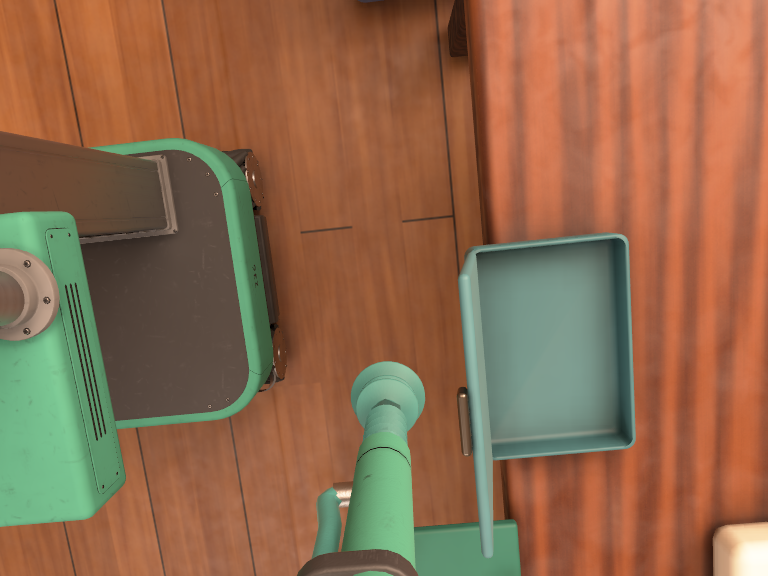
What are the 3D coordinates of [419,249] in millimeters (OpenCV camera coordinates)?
(83, -90, 1201)

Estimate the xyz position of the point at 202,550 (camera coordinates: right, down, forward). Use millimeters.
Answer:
(-475, 687, 1339)

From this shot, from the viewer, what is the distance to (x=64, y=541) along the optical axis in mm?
1346

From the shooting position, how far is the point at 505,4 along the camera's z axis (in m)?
0.45

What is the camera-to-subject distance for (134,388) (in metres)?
1.00

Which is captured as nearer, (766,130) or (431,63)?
(766,130)

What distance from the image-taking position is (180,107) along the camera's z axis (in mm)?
1166

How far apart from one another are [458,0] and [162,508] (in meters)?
1.36

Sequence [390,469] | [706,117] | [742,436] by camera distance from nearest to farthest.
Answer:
[390,469] < [706,117] < [742,436]

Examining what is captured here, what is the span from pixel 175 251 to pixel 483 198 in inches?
26.50

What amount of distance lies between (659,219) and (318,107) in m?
0.87

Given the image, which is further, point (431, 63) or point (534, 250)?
point (431, 63)

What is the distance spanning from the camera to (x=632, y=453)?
50.7 centimetres

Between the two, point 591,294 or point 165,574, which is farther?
point 165,574

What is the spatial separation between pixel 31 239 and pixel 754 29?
0.68 meters

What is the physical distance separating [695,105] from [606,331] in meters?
0.22

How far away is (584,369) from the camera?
1.608 feet

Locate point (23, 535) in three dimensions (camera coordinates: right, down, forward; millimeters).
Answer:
(-949, 652, 1347)

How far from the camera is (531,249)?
0.47 metres

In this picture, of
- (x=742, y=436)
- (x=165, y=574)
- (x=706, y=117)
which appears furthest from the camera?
(x=165, y=574)

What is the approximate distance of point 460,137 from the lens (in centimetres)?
115.9

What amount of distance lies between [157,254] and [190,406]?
301 mm

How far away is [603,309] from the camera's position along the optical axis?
481mm
